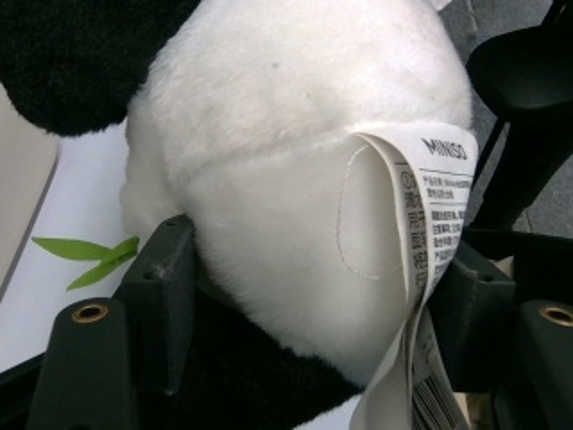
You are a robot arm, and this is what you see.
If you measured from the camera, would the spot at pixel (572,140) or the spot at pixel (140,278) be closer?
The spot at pixel (140,278).
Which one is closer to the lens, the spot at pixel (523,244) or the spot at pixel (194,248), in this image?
The spot at pixel (194,248).
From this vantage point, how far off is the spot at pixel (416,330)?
About 8.3 cm.
